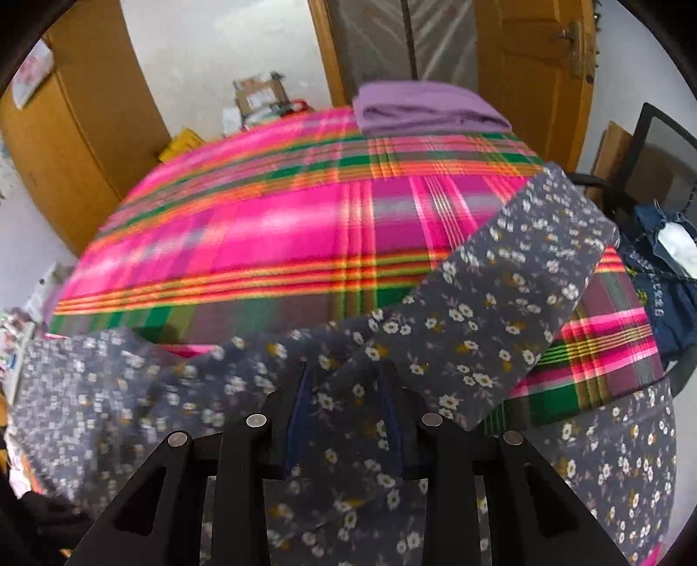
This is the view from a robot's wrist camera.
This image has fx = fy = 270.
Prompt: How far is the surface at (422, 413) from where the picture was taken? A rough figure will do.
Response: 8 cm

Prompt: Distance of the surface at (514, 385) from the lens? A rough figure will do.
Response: 10 cm

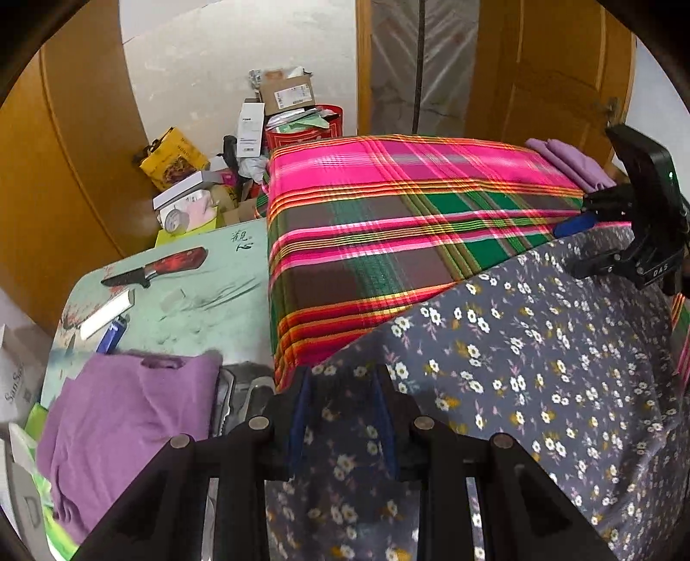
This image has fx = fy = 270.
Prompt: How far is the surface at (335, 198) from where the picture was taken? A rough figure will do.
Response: 23 cm

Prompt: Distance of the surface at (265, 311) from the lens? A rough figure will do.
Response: 31 cm

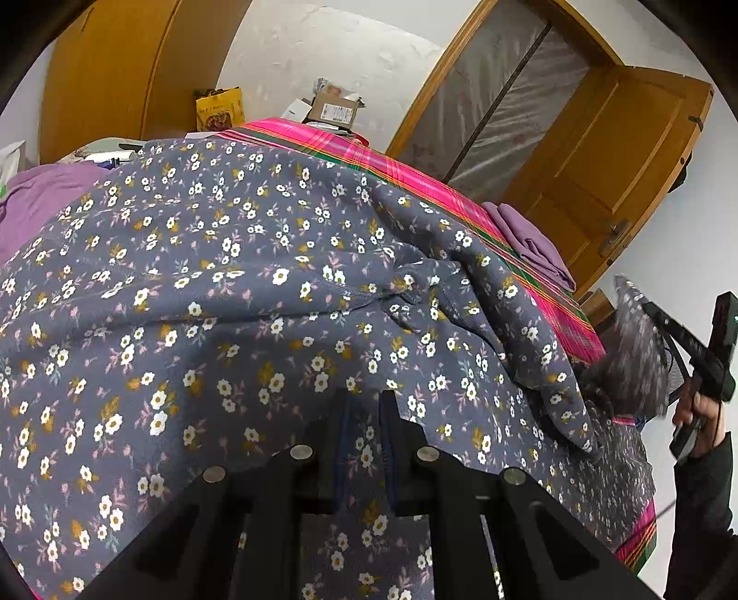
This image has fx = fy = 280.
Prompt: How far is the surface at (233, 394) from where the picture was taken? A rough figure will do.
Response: 10 cm

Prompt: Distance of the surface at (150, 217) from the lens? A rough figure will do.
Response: 13 cm

